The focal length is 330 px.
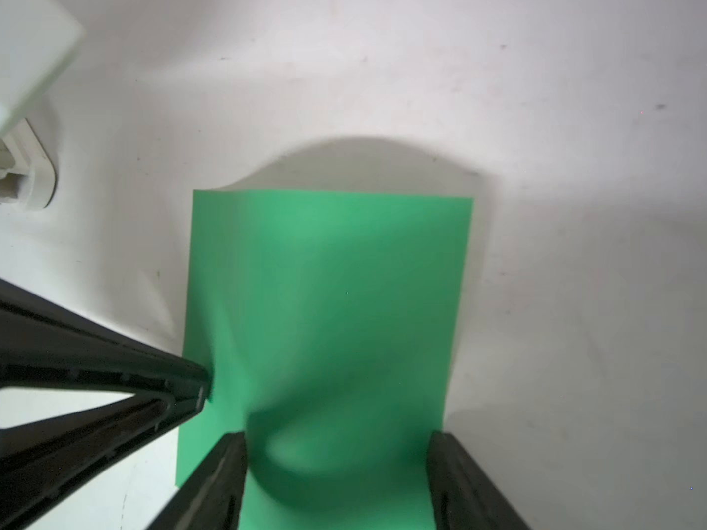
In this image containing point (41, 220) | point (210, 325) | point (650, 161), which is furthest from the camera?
point (41, 220)

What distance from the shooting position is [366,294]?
3.85 inches

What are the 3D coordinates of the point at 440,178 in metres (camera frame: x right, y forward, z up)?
(0.023, 0.092, 0.022)

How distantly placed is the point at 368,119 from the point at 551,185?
5.0 cm

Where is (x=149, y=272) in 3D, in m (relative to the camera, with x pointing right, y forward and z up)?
(-0.086, 0.134, -0.003)

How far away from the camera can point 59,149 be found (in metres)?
0.15

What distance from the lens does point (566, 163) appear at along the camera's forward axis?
8.3 cm

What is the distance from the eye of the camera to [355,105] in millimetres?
97

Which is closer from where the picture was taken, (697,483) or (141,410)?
(697,483)

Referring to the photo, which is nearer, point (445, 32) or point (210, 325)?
point (445, 32)

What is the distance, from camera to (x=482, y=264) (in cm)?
9.3

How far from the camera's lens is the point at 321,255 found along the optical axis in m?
0.10

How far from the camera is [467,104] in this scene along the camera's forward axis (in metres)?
0.09

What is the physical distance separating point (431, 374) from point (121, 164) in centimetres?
14.5

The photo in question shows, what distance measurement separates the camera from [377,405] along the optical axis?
0.10 meters

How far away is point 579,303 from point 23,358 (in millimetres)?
138

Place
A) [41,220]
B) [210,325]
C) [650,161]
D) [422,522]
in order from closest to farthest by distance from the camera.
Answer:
[650,161]
[422,522]
[210,325]
[41,220]

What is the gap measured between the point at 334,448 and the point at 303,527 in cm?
2.8

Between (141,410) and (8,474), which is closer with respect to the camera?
(8,474)

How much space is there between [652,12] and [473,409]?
96 millimetres

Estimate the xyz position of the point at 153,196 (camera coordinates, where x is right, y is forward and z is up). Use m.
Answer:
(-0.081, 0.130, 0.026)

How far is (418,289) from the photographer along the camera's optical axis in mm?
96

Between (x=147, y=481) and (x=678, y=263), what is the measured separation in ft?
0.67
